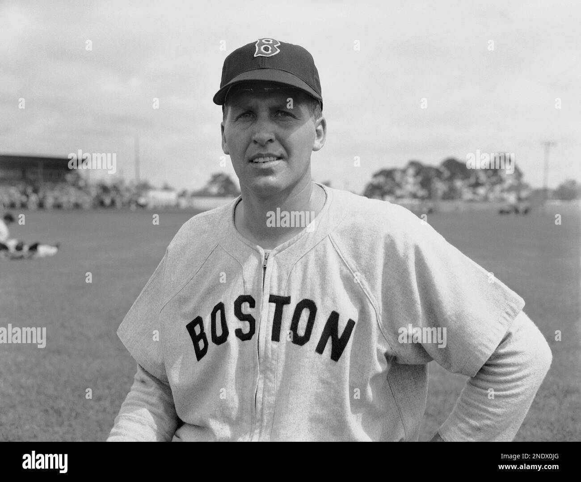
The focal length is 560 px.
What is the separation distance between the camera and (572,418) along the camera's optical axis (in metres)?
4.10

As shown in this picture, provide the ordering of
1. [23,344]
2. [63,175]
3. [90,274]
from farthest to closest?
[63,175], [90,274], [23,344]

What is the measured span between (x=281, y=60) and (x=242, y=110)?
0.66 feet

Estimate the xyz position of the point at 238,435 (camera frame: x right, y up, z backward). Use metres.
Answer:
(-0.17, -0.66, -1.89)

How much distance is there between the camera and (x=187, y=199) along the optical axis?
47188mm

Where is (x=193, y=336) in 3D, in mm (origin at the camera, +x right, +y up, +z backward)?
(-343, -337, -1978)

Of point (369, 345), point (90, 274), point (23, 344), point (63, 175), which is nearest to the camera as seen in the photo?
point (369, 345)

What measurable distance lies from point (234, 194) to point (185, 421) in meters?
29.2

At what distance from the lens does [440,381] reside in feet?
16.3

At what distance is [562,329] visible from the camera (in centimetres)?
662

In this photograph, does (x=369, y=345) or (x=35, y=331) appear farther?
(x=35, y=331)

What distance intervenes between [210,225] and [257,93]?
0.54 m

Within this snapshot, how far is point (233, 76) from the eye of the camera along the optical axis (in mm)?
1837

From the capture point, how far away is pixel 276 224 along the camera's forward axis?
76.6 inches

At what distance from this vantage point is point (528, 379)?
1.77 m

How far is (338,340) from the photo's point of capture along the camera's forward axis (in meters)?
1.78

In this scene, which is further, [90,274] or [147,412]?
[90,274]

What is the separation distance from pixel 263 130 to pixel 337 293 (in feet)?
1.89

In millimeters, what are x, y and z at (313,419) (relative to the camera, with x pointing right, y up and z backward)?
(74, -578, -1813)

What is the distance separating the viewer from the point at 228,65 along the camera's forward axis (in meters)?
1.88

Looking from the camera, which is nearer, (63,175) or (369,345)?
(369,345)

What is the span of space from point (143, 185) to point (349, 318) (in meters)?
48.1

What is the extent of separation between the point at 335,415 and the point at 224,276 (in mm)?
601
